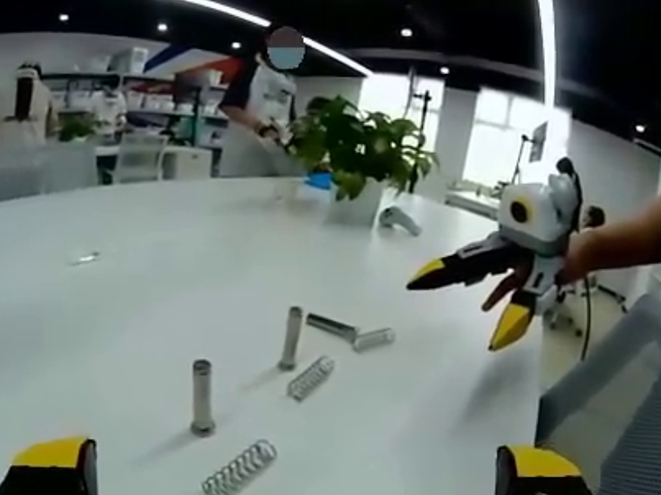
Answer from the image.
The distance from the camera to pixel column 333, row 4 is 3.81 m.
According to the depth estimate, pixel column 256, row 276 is 0.48 m from the camera.
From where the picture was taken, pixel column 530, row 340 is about 0.43 m away.
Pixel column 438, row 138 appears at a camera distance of 5.16 m.
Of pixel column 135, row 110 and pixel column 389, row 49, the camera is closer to pixel column 135, row 110.
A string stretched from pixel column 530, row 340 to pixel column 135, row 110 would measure 4.86 m.
